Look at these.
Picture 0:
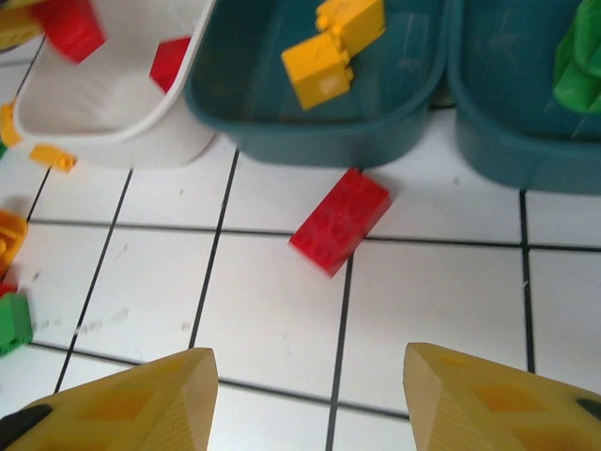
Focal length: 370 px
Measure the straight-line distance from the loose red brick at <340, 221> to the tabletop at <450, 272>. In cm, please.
7.2
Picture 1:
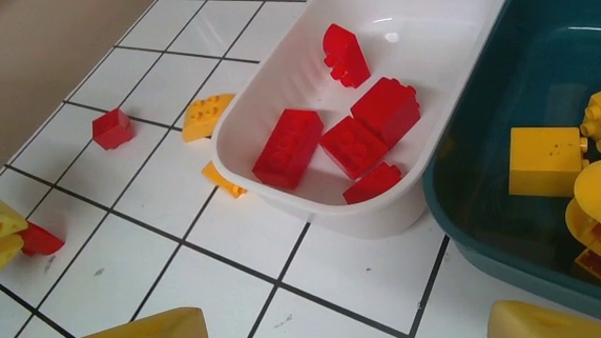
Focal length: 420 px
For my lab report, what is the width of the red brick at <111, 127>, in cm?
4.2
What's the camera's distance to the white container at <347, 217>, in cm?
23.2
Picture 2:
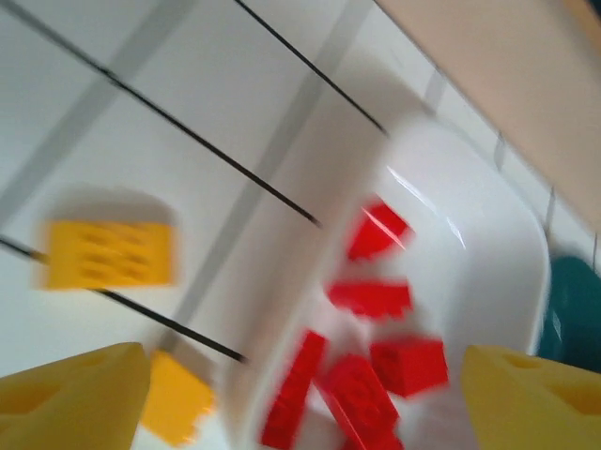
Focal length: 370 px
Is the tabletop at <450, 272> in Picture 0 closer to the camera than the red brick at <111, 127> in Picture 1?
yes
